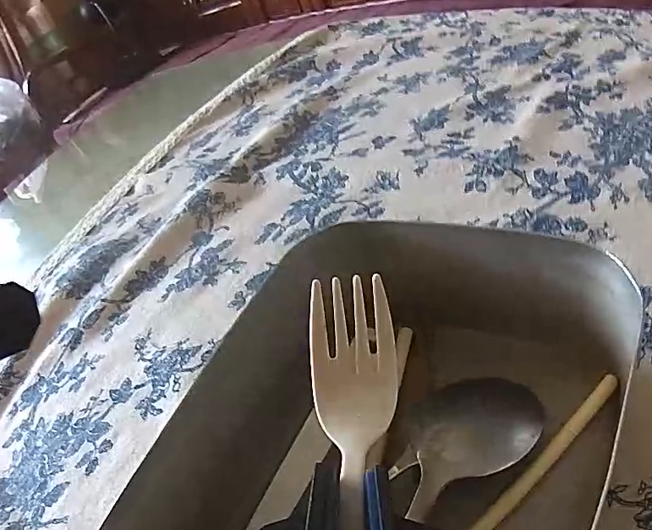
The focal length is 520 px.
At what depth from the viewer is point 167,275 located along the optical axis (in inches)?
12.65

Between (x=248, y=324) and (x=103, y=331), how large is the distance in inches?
6.84

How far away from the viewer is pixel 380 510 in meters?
0.097

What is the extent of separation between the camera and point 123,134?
637 mm

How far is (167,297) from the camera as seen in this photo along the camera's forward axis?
30.1 centimetres

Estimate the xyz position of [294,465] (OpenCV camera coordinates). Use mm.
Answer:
(-12, 75, 185)

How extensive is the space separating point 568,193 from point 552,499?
0.537 feet

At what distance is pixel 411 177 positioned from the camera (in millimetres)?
304

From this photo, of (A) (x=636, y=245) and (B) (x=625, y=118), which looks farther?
(B) (x=625, y=118)

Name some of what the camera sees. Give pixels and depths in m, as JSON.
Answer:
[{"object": "metal spoon", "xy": [475, 431], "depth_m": 0.163}, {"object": "grey metal tray", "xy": [183, 452], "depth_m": 0.151}, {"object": "cream plastic fork", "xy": [353, 368], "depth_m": 0.146}, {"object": "pale chopstick", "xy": [539, 469], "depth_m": 0.146}]

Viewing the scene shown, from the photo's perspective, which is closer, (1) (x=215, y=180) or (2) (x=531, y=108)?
(2) (x=531, y=108)

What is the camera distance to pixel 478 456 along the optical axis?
6.07 inches

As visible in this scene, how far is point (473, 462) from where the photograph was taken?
153 mm

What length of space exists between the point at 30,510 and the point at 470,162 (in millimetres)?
308

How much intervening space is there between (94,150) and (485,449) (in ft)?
2.128

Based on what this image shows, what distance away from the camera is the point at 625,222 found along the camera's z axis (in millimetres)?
219

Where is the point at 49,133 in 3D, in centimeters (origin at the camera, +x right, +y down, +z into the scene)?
(-91.0, -46.8, 152.5)

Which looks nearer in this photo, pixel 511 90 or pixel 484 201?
pixel 484 201
